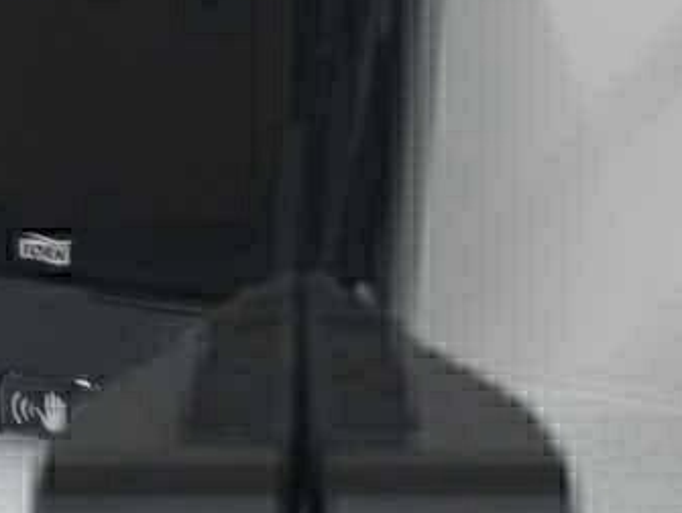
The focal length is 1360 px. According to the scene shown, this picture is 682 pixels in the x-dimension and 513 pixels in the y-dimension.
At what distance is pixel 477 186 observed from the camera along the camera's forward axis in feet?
2.368

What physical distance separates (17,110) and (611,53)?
299mm

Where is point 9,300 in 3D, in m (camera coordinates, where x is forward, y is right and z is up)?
(0.604, -0.149, -0.020)

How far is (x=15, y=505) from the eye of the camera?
639 millimetres

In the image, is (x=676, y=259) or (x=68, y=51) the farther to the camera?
(x=676, y=259)

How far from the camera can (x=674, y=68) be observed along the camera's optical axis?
0.678m

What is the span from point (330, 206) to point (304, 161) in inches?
0.98

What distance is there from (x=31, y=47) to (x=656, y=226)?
345 mm

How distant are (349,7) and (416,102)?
0.069 m

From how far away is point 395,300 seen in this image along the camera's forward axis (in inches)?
24.38

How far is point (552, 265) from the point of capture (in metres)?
0.735

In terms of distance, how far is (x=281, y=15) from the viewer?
0.528 m

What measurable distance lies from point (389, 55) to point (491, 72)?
150 mm

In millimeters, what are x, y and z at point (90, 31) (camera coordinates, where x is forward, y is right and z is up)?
(541, -101, 91)

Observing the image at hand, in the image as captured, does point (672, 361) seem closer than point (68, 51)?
No

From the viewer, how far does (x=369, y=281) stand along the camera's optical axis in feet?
1.968

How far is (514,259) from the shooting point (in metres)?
0.737

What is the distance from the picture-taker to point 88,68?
54.8cm

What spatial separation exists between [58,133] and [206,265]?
0.084 m

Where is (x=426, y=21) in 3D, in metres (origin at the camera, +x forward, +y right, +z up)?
(0.579, 0.037, 0.101)

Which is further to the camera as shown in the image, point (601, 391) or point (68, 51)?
point (601, 391)
